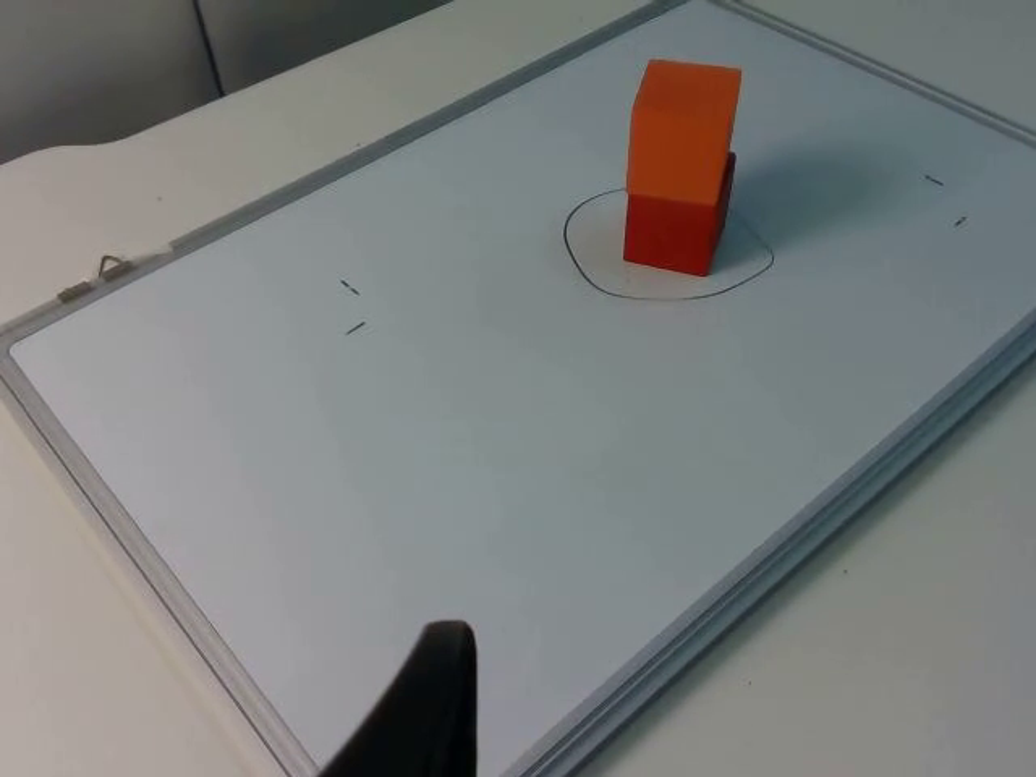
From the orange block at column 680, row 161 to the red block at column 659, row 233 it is 50 millimetres.
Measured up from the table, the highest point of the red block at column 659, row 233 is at 55 millimetres.
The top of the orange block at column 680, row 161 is 111 millimetres above the table.
